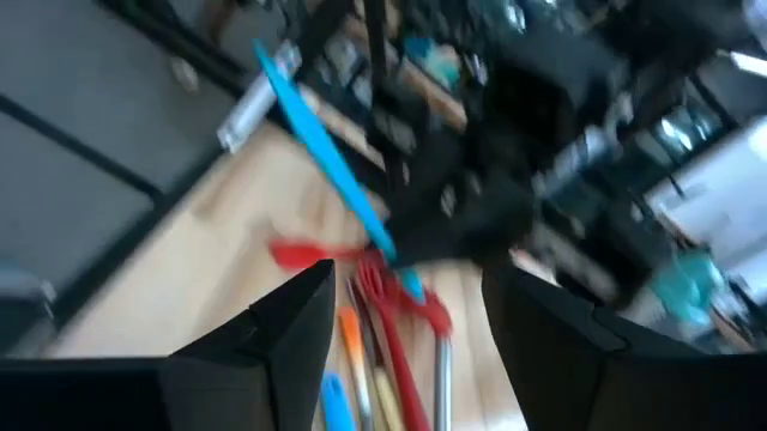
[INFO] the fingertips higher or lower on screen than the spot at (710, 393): higher
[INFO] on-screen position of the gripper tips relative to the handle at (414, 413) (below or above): above
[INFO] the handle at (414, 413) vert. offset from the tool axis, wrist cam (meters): down 0.219
